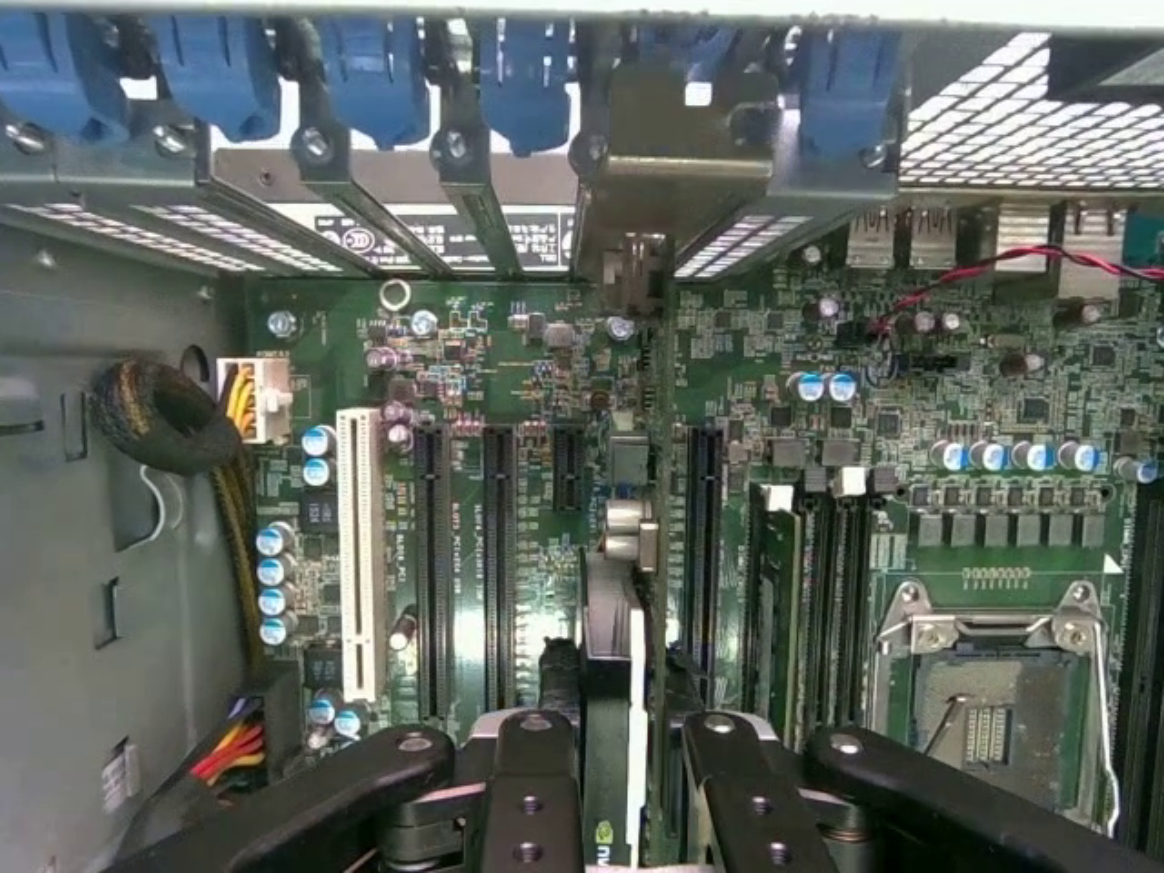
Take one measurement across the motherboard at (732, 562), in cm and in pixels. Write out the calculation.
Real size ~ 27.0 cm
Opposite edges: (258, 577), (1130, 550)
Size in pixels = sqrt((1130 - 258)**2 + (577 - 550)**2) = 872 px
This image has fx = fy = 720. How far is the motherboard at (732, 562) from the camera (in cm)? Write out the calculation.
Distance from the camera = focal length * real size / size in pixels = 720 * 27.0 / 872 = 22.3 cm
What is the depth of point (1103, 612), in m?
0.227
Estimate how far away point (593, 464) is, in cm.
21.7
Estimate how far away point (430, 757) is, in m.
0.096
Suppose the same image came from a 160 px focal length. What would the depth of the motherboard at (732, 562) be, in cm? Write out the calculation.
Distance from the camera = focal length * real size / size in pixels = 160 * 27.0 / 872 = 5.0 cm
